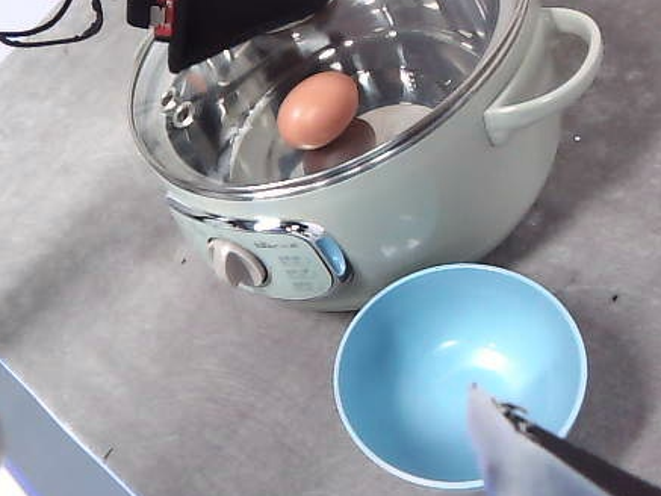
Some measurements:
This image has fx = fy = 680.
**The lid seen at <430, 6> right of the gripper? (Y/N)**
Y.

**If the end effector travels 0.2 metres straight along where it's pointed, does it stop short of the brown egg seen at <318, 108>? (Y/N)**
Y.

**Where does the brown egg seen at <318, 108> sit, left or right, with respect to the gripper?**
Right.

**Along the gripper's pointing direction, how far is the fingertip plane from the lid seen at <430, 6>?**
35.1 centimetres.

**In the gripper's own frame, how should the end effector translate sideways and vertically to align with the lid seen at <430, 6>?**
12.0 centimetres right; 7.9 centimetres up.

